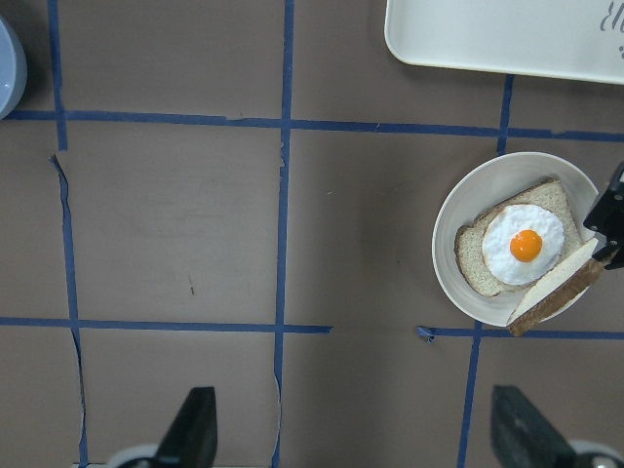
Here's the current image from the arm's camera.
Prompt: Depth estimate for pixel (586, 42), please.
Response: ~48.2 centimeters

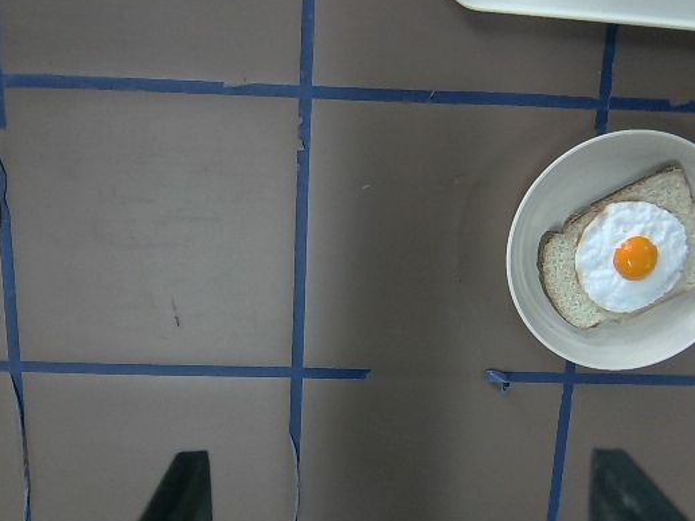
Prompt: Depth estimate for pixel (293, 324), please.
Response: ~53.3 centimeters

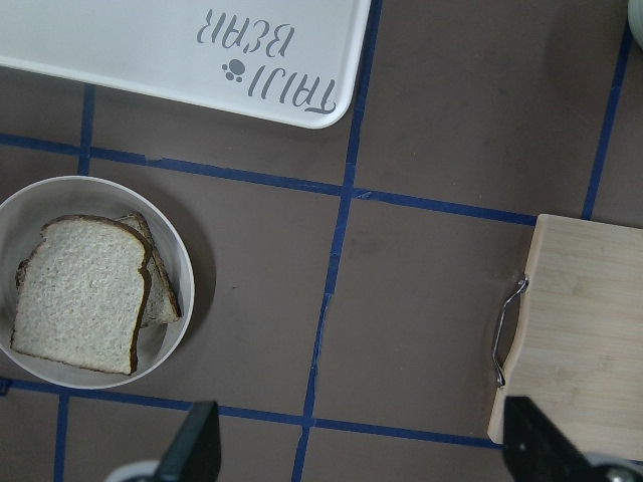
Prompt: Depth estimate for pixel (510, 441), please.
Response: ~14.0 centimeters

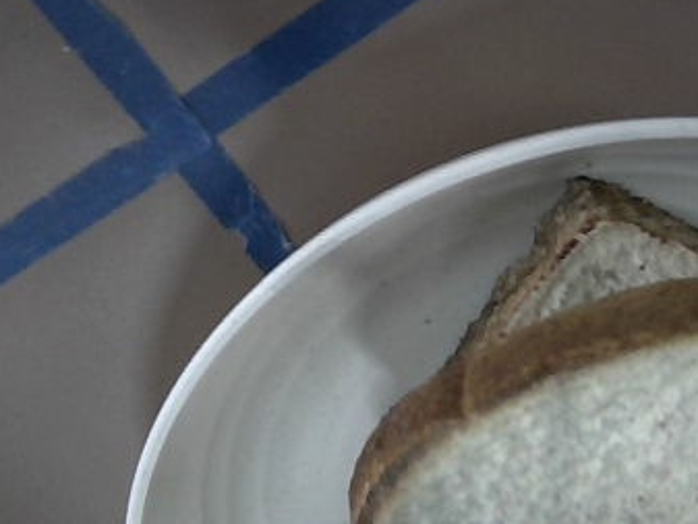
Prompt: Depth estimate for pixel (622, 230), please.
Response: ~17.1 centimeters

